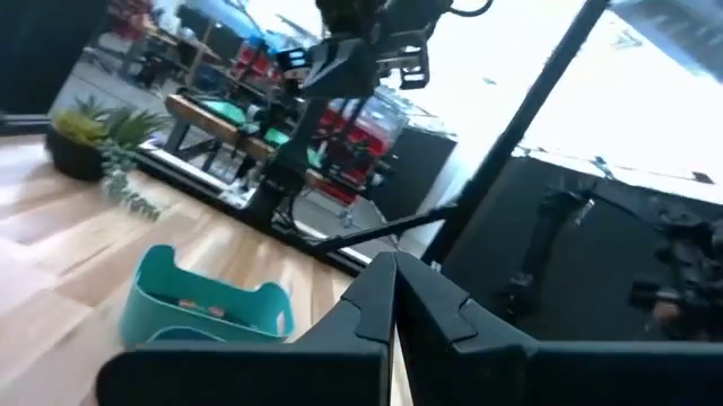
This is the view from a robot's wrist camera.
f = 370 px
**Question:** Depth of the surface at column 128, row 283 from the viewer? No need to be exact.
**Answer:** Approximately 39 centimeters.

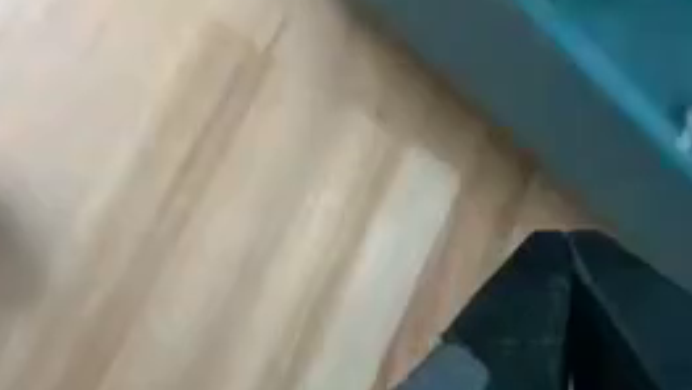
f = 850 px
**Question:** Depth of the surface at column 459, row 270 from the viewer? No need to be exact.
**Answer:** Approximately 12 centimeters.

